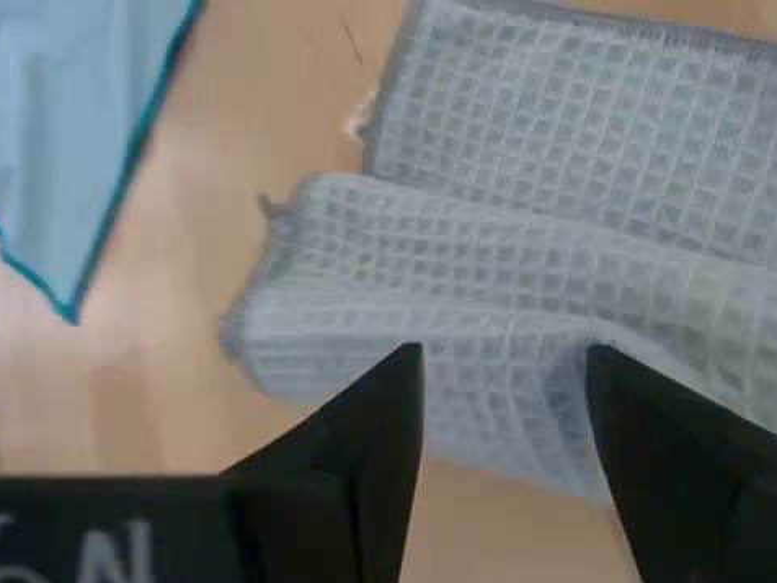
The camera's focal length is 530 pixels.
In the left-right direction, how far is the blue towel @ x=49, y=66 from the fingers? Roughly is fine. 25 centimeters left.
if the hand moves 11 centimeters straight ahead, does it still fall short of the blue towel @ x=49, y=66 Yes.
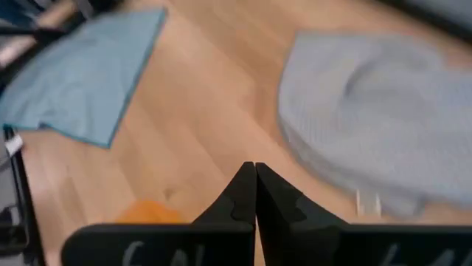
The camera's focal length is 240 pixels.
In the left-right direction, how far is the cloth @ x=376, y=103 from the fingers? Roughly is fine. 17 centimeters right.
if the hand moves 8.8 centimeters straight ahead, does it still fall short of the cloth @ x=376, y=103 Yes.
